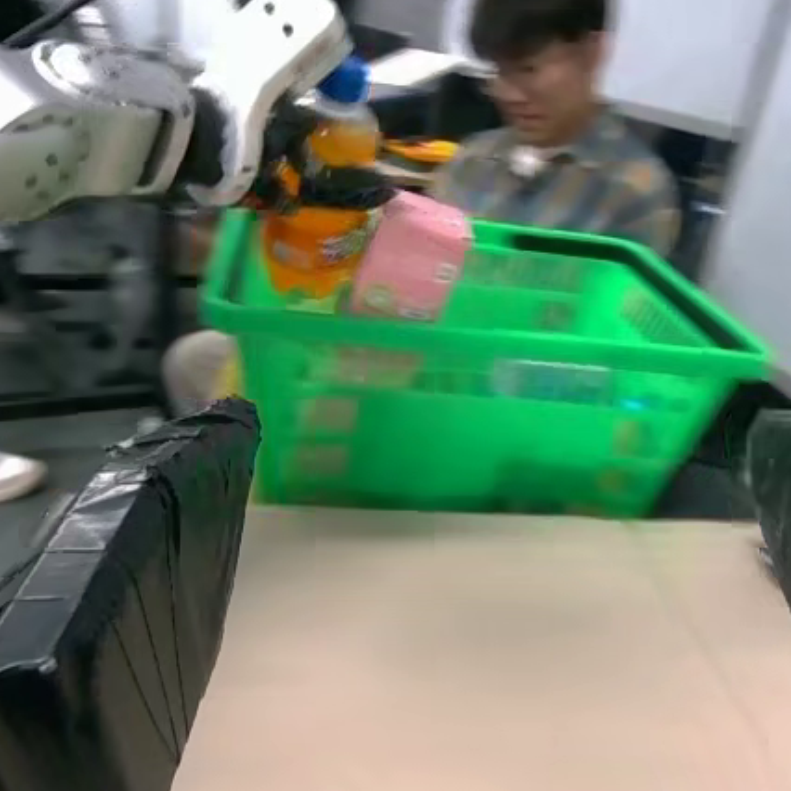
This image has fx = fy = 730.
<question>Not the length, the width: how wide is the pink carton?</question>
<answer>about 6.2 centimeters</answer>
<question>Looking at this photo, what's the depth of the bottle near [312, 244]?</question>
<answer>about 48.0 centimeters</answer>
<question>Guess how far the green basket is from the lens.</question>
<answer>about 55.2 centimeters</answer>
